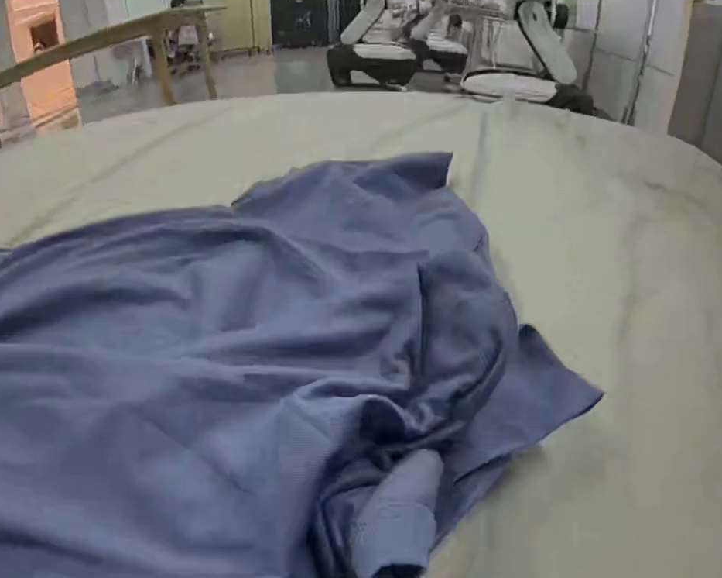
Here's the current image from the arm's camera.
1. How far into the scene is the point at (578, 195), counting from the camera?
The camera is 42 centimeters from the point at (578, 195).
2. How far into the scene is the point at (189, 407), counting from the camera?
The camera is 17 centimeters from the point at (189, 407).
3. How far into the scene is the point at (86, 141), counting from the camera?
The camera is 76 centimeters from the point at (86, 141).
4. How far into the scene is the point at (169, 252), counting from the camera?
The camera is 31 centimeters from the point at (169, 252).
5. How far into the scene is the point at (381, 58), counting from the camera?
The camera is 324 centimeters from the point at (381, 58).
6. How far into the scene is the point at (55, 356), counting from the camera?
The camera is 20 centimeters from the point at (55, 356).
